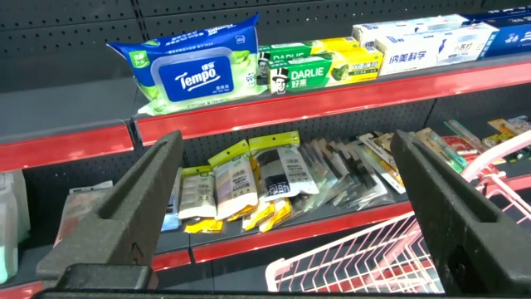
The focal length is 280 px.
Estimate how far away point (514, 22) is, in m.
0.507
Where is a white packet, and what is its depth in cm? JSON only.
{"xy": [236, 194], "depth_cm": 72.3}
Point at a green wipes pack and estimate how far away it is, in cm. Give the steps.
Pixel: (194, 66)
Edges: (135, 78), (256, 55)
Apparent size = sqrt((256 - 135)^2 + (78 - 55)^2) = 123 px
Actual size ≈ 16.1 cm
Distance = focal length * actual size / apparent size = 280 * 16.1 / 123 = 36.7 cm
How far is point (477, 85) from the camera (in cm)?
49.9
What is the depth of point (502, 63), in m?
0.505
